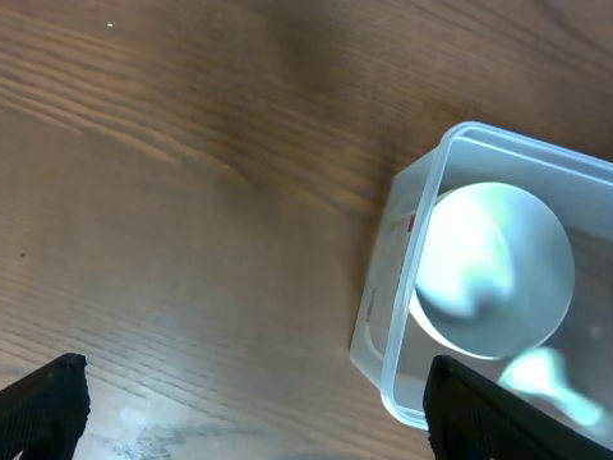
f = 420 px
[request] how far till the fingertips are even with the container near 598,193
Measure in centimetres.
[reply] 19.8 cm
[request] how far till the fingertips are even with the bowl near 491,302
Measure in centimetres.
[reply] 19.1 cm
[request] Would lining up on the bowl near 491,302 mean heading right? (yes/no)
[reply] Yes
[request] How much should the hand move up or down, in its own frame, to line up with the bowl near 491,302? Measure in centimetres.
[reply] 11.7 cm down
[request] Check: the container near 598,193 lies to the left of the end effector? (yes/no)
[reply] No
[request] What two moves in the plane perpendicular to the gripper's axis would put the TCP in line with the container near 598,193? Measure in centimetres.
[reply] 24.2 cm right, 3.0 cm down
